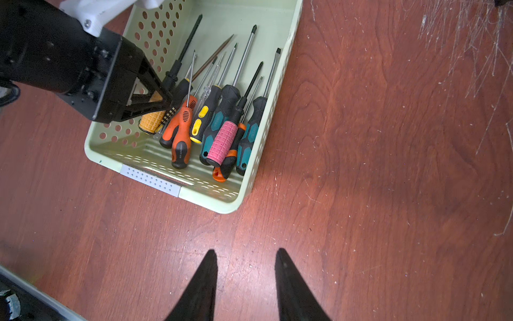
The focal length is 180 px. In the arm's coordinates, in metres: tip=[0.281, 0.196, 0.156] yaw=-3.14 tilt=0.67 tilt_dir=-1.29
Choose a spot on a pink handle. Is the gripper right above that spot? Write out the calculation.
Pink handle: at (223, 141)
Going straight down, the gripper lands at: (274, 220)
Error right in the picture ≈ -0.061 m
Error up in the picture ≈ 0.093 m
Picture right, in the arm's axes = (cos(yaw), sin(yaw)) = (cos(-3.14), sin(-3.14)) = (-1.000, -0.002)
Picture up, in the arm's axes = (-sin(yaw), cos(yaw)) = (0.002, -1.000)
Move = error right × picture right + error up × picture up = -0.061 × (-1.000, -0.002) + 0.093 × (0.002, -1.000) = (0.061, -0.093) m
New position = tip + move = (0.281, 0.196) + (0.061, -0.093) = (0.342, 0.103) m
Distance to move = √(0.061² + (-0.093)²) = 0.111 m
Lined up (within 0.02 m)? 0.111 ≥ 0.02, so no
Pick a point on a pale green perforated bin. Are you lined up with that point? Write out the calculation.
Pale green perforated bin: at (120, 147)
Going straight down, the gripper lands at: (274, 220)
Error right in the picture ≈ -0.215 m
Error up in the picture ≈ 0.091 m
Picture right, in the arm's axes = (cos(yaw), sin(yaw)) = (cos(-3.14), sin(-3.14)) = (-1.000, -0.002)
Picture up, in the arm's axes = (-sin(yaw), cos(yaw)) = (0.002, -1.000)
Move = error right × picture right + error up × picture up = -0.215 × (-1.000, -0.002) + 0.091 × (0.002, -1.000) = (0.215, -0.091) m
New position = tip + move = (0.281, 0.196) + (0.215, -0.091) = (0.496, 0.105) m
Distance to move = √(0.215² + (-0.091)²) = 0.233 m
Lined up (within 0.02 m)? 0.233 ≥ 0.02, so no
